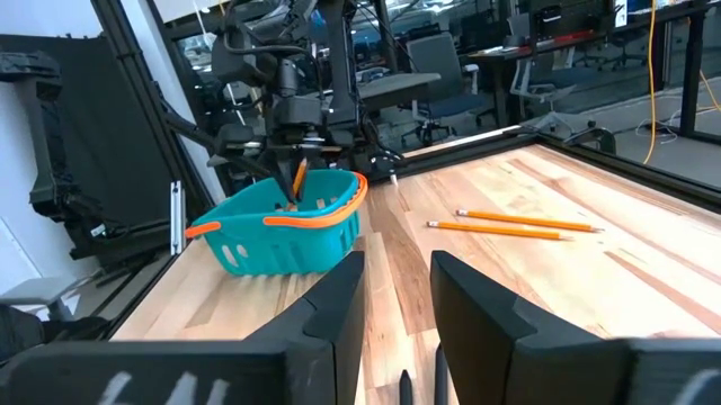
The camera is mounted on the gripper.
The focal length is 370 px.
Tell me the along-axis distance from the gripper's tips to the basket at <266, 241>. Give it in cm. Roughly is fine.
34 centimetres
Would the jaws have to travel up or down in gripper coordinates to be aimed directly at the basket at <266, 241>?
Down
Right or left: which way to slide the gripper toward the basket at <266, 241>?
Left
